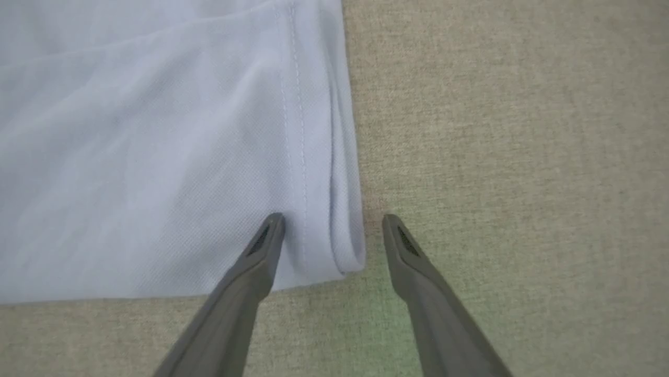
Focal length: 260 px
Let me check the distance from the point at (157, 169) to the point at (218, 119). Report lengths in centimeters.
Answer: 3.2 cm
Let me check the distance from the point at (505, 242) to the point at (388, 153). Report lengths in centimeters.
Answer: 6.1 cm
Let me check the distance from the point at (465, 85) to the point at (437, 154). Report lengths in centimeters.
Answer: 3.5 cm
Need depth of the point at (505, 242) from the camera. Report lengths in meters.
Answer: Somewhere near 0.106 m.
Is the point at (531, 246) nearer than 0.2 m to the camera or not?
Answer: yes
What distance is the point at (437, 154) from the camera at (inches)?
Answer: The camera is 4.3 in from the point at (437, 154).
